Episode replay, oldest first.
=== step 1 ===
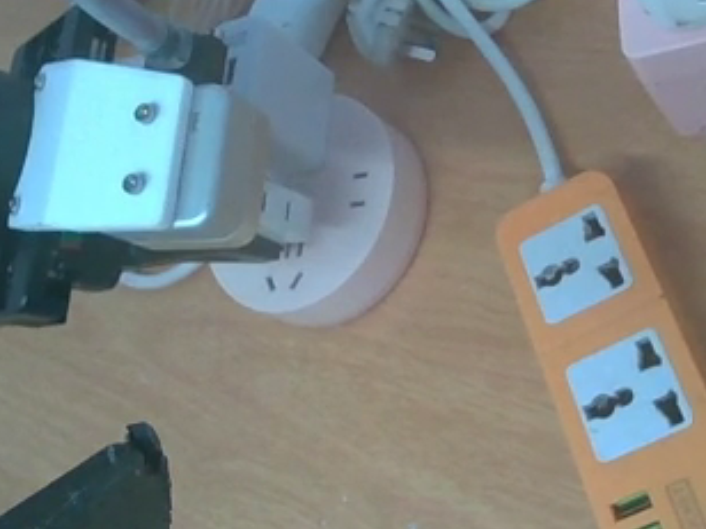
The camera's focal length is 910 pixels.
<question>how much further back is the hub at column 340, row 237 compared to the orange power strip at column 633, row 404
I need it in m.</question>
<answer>The hub at column 340, row 237 sits 0.089 m further back.</answer>
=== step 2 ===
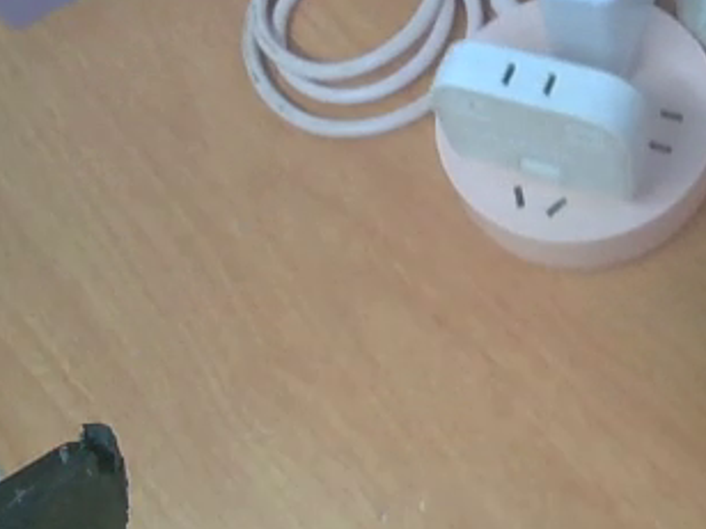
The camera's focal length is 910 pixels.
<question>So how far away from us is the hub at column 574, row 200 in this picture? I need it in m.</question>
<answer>I'd estimate 0.293 m.</answer>
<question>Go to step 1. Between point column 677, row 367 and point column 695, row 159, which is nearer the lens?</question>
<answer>I'd say point column 677, row 367.</answer>
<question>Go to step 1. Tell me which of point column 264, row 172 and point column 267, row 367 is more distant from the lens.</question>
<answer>The farther one is point column 267, row 367.</answer>
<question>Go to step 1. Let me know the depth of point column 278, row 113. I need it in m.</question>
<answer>Close to 0.360 m.</answer>
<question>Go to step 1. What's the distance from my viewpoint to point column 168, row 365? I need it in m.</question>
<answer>That's 0.447 m.</answer>
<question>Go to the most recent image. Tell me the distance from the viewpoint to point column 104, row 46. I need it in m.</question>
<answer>It's about 0.420 m away.</answer>
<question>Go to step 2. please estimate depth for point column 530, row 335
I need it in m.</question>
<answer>Estimated at 0.313 m.</answer>
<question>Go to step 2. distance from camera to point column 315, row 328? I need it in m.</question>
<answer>Depth: 0.339 m.</answer>
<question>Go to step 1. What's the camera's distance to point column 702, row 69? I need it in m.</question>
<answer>0.257 m from the camera.</answer>
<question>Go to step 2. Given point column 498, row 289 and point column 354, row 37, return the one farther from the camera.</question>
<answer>It's point column 354, row 37.</answer>
